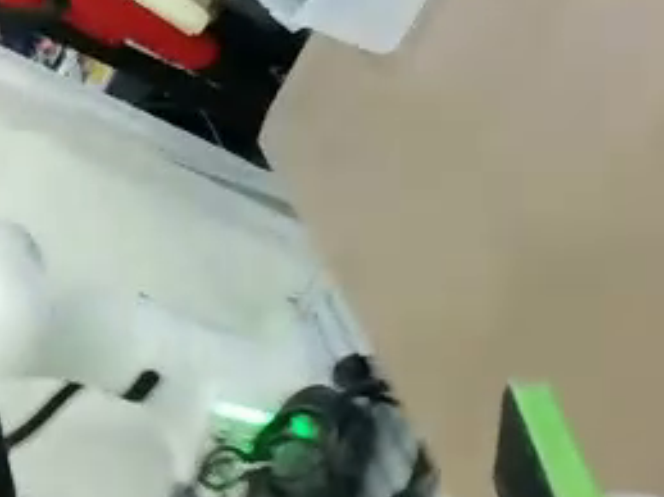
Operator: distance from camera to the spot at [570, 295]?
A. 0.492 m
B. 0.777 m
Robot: A
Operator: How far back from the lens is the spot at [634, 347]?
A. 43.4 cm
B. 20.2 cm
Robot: A
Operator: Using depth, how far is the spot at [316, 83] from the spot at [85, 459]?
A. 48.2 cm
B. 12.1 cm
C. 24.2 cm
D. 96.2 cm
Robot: D
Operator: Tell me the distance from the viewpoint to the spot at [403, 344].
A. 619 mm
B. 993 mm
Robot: A
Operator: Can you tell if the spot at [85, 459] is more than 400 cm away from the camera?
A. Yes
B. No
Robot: B
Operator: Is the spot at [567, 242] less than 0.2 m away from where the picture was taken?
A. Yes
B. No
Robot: B
